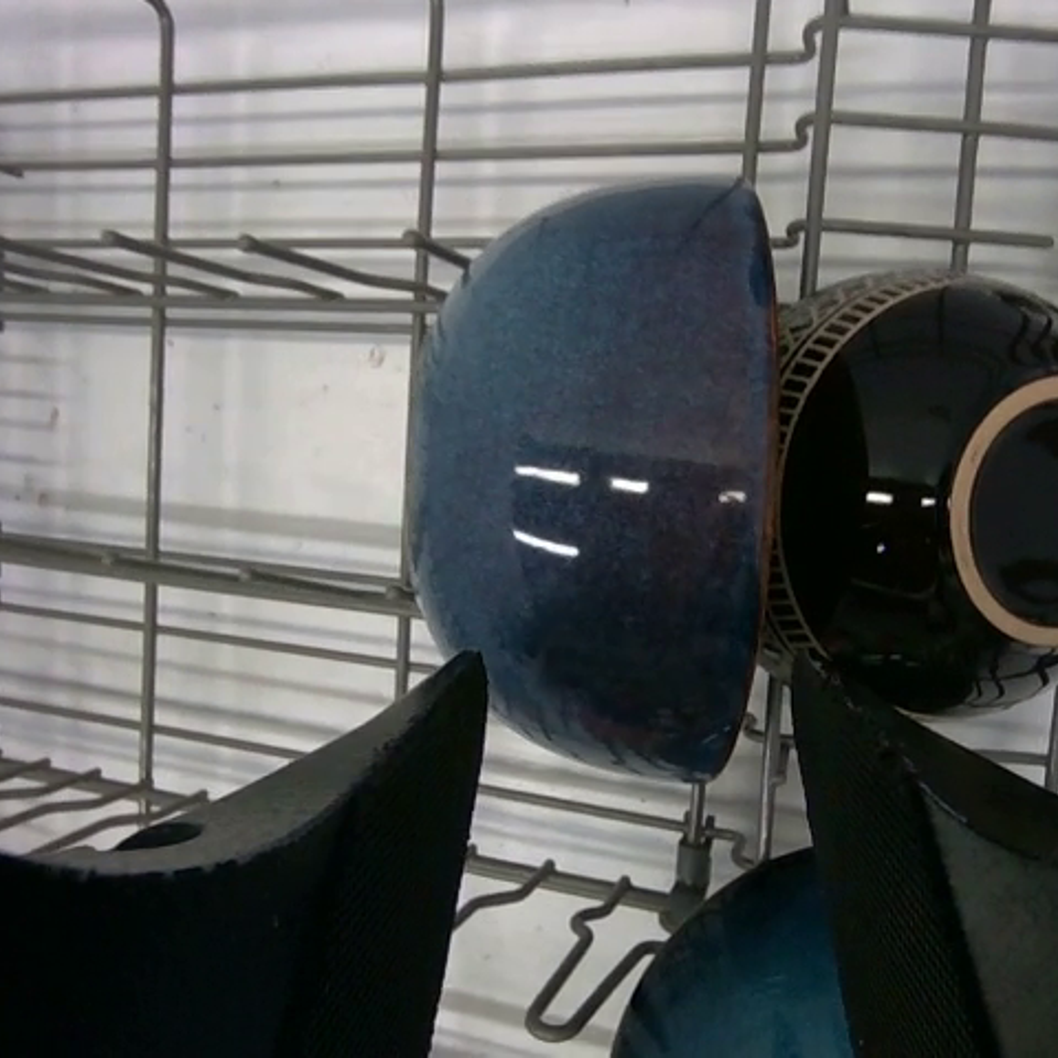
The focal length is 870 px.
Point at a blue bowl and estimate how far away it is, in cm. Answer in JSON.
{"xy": [598, 474], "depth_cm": 14.5}
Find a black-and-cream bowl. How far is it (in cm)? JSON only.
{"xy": [962, 497], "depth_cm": 16.6}
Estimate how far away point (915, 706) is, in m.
0.193
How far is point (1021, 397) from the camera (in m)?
0.165
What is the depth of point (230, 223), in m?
0.329
